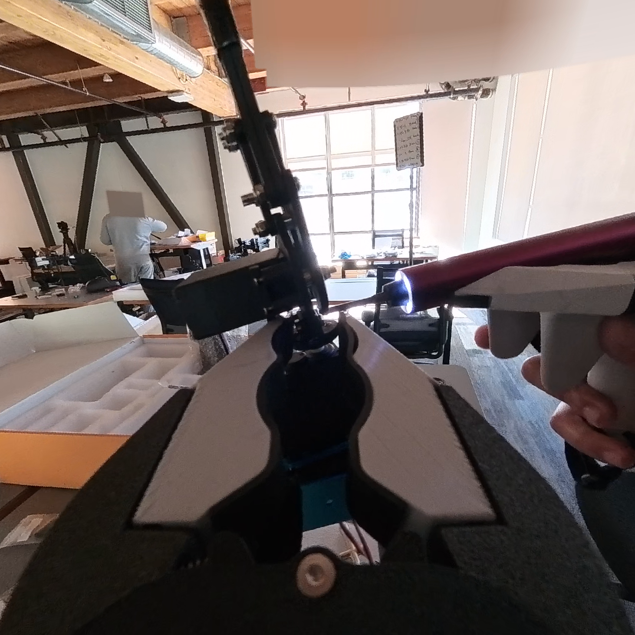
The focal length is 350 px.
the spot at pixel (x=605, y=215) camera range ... 257 cm.
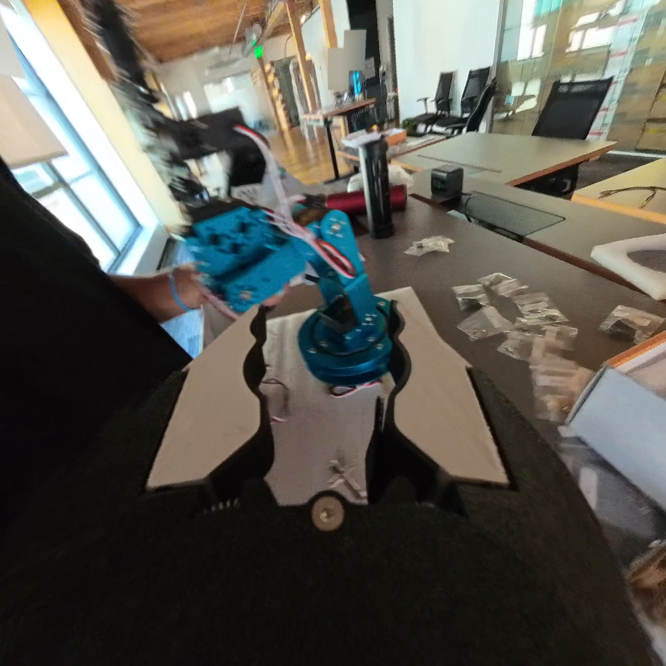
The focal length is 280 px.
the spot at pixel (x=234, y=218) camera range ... 19 cm.
